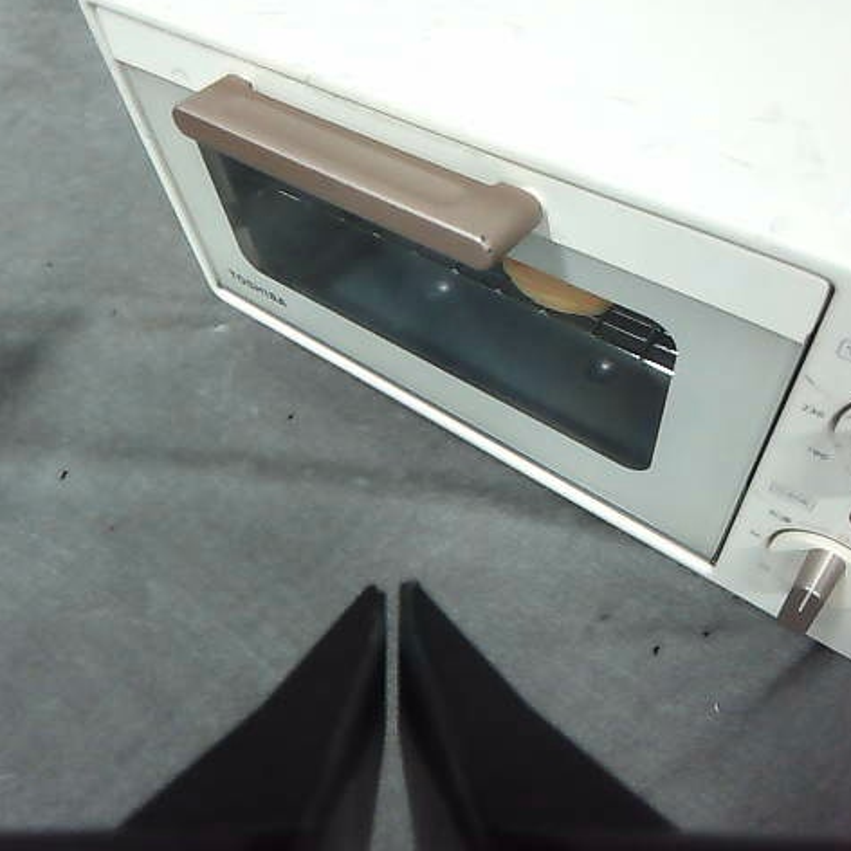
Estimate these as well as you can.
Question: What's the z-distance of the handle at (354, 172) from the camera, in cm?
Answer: 24.9

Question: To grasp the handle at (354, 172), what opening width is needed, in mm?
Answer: 25

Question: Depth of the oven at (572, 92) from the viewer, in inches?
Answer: 9.2

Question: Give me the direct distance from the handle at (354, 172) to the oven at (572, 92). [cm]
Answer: 6.7

